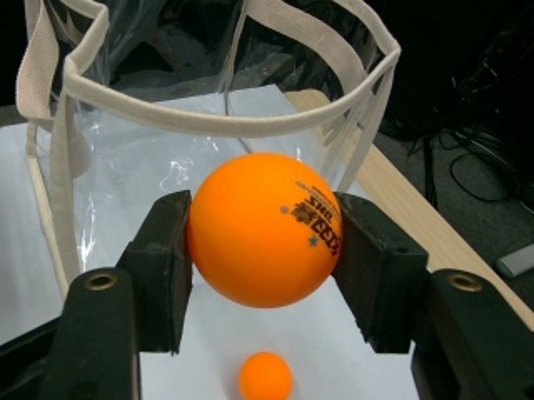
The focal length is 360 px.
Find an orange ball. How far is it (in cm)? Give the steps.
Location: (264, 372)
Edge pixels: (239, 375), (291, 375)
Size in the image = 291 - 239 = 52 px
Actual size ≈ 3.8 cm
Distance = focal length × actual size / size in the image = 360 × 3.8 / 52 = 26.3 cm
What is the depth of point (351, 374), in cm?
30.4
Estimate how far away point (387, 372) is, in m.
0.310
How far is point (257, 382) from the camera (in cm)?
26.0
